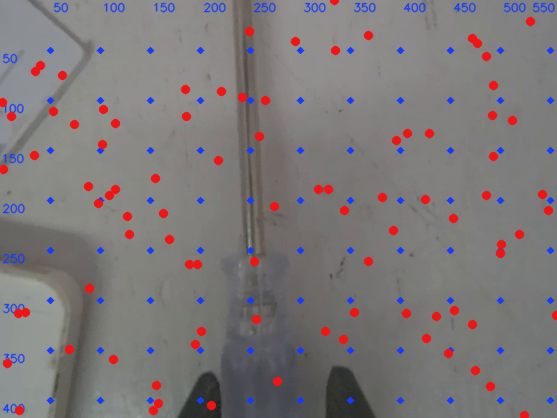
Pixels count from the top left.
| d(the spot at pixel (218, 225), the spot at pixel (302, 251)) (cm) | 2.1 |
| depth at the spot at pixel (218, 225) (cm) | 10.1 |
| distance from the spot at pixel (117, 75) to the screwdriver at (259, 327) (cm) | 6.7 |
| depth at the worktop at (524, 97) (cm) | 10.4 |
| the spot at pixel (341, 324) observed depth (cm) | 10.4 |
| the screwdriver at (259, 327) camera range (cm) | 9.8 |
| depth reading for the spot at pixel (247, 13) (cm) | 9.8 |
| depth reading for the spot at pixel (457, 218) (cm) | 10.4 |
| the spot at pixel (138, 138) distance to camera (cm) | 9.9 |
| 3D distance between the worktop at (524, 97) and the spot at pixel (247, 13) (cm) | 7.2 |
